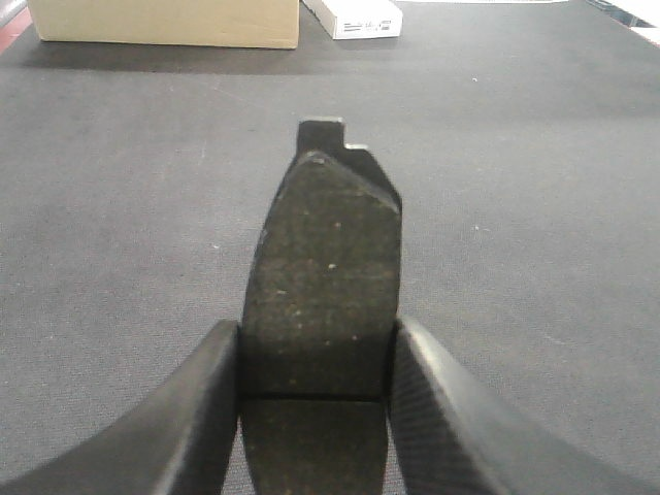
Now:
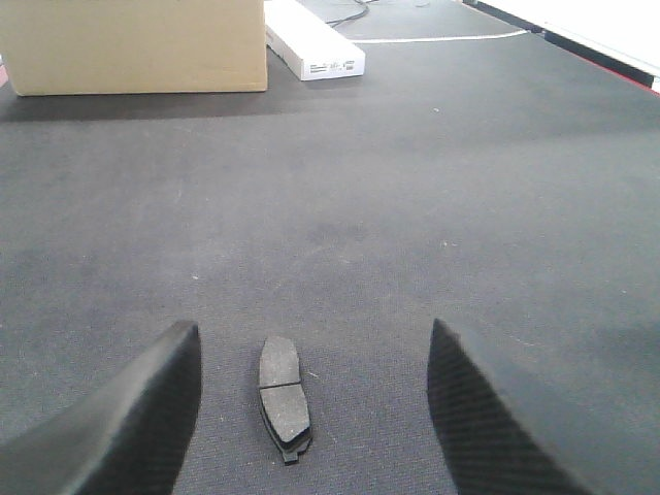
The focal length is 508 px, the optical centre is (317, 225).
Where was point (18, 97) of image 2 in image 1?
[41, 42]
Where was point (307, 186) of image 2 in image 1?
hidden
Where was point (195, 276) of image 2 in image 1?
[215, 246]
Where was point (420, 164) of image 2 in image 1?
[454, 138]
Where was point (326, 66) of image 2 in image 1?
[361, 25]
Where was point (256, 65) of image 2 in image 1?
[287, 20]
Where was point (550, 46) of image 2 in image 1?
[600, 15]
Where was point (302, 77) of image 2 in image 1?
[335, 36]
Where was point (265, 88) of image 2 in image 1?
[295, 45]
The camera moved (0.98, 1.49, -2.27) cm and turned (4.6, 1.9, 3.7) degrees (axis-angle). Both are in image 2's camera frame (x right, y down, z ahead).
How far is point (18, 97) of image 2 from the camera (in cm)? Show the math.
Match in image 1: (41, 42)
Lens distortion: small
With the camera's turn undone = (41, 42) rotated by (-4.6, -1.9, -3.7) degrees = (16, 102)
Shift in y = 102 − 97 = 5 px, too small to triangulate
Depth by eye ≈ 91.1 cm
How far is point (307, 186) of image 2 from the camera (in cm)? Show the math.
Match in image 1: hidden, so can't triangulate
Depth by eye ≈ 66.7 cm
